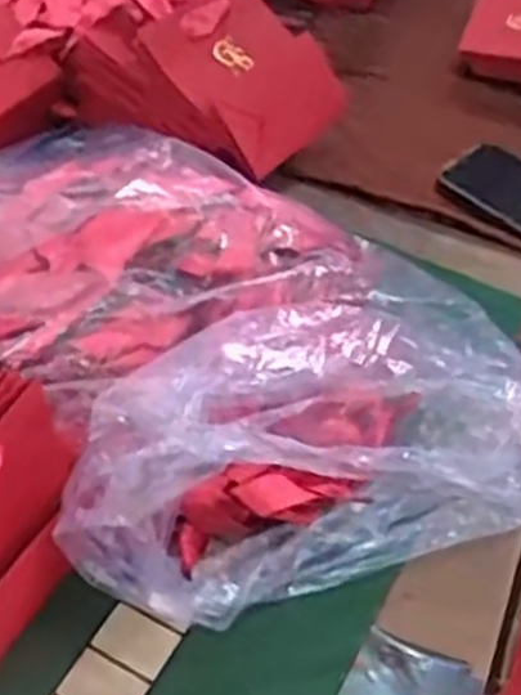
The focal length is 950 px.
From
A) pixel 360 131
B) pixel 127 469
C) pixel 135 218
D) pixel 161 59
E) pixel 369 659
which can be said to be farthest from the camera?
pixel 360 131

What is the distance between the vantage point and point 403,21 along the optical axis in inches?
38.26

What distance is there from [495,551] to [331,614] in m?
0.105

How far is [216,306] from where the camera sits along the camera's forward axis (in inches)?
21.87

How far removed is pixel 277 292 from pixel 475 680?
237 mm

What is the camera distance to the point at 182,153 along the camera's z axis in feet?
2.121

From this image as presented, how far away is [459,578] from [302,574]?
0.091 m

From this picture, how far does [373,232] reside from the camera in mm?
748

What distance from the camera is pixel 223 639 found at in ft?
1.618

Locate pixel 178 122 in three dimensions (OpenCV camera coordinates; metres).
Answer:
(-0.063, -0.168, 0.714)

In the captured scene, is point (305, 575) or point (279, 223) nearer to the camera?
point (305, 575)

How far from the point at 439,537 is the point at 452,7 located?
653 millimetres

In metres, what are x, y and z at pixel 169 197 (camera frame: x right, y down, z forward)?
(-0.056, -0.091, 0.578)

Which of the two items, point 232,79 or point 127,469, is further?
point 232,79

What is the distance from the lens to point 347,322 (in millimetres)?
500

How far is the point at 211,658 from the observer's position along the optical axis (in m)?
0.490

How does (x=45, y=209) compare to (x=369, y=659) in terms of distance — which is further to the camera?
(x=45, y=209)

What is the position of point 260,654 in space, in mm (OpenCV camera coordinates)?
(0, 161, 497)

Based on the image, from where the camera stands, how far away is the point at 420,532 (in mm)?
552

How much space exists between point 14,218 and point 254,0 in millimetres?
298

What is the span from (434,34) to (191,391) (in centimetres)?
65.2

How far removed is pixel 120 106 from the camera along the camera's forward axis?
0.732m

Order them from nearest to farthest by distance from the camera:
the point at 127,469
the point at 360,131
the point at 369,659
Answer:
the point at 127,469 < the point at 369,659 < the point at 360,131
